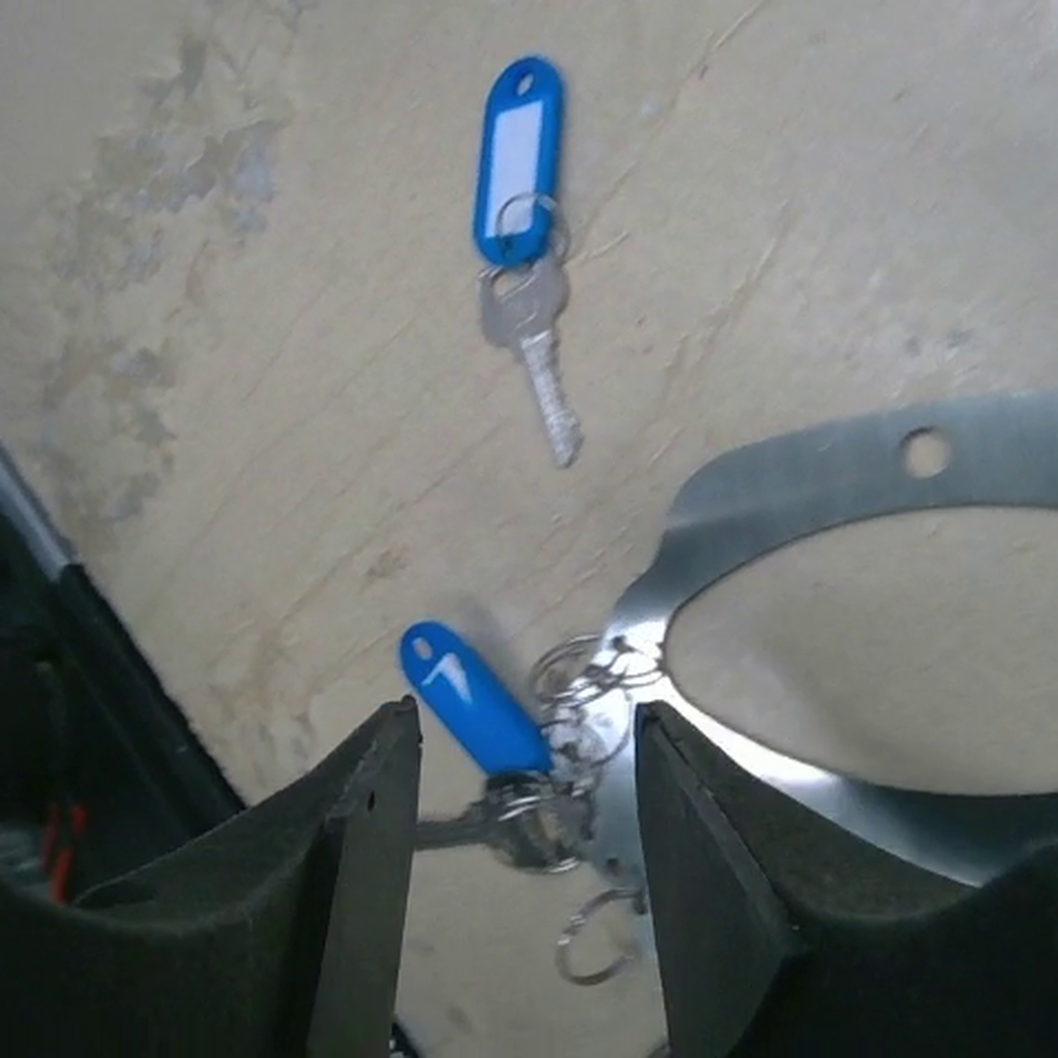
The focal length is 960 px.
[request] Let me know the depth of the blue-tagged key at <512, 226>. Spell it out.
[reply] two hundred twenty-one millimetres
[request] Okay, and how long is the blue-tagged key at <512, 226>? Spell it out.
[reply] forty-eight millimetres
